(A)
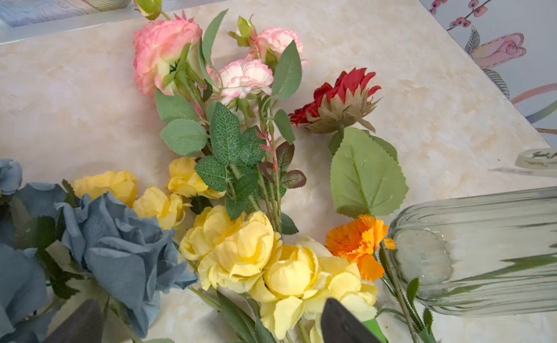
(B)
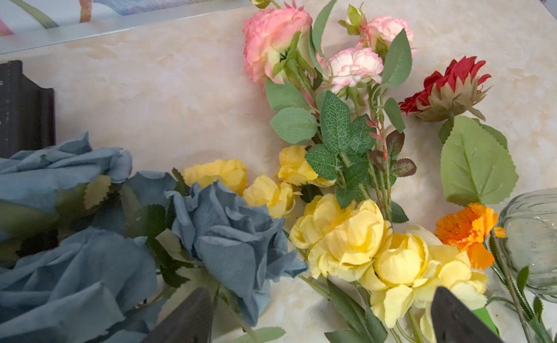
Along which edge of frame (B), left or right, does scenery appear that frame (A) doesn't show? left
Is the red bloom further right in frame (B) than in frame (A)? yes
